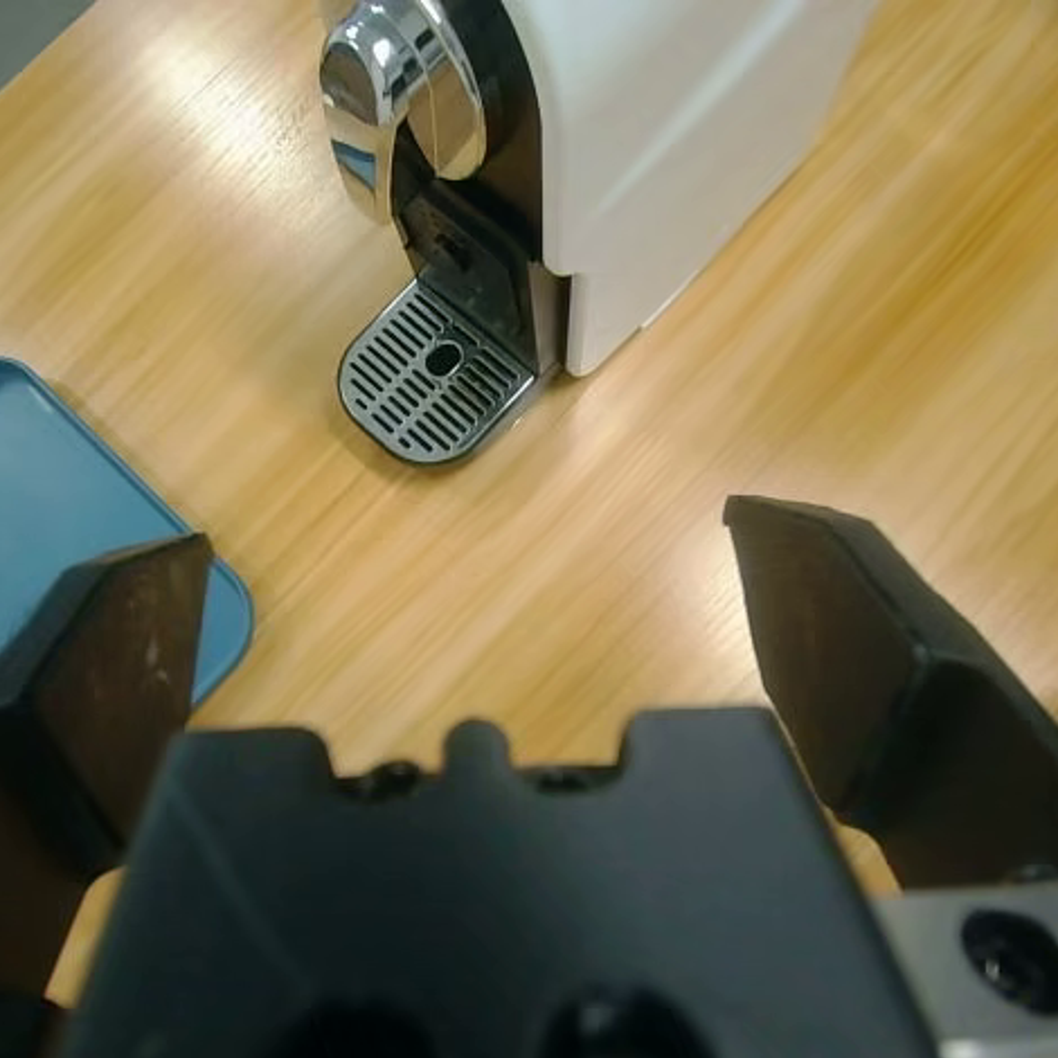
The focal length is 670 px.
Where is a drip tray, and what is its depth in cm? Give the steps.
Position in the image: (433, 383)
Opposite edges: (367, 329), (487, 435)
Size in the image = √((487 − 367)² + (435 − 329)²) = 160 px
Real size ≈ 8.1 cm
Distance = focal length × real size ÷ size in the image = 670 × 8.1 ÷ 160 = 33.9 cm
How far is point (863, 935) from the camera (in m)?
0.043
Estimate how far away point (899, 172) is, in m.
0.343
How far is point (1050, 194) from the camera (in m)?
0.332
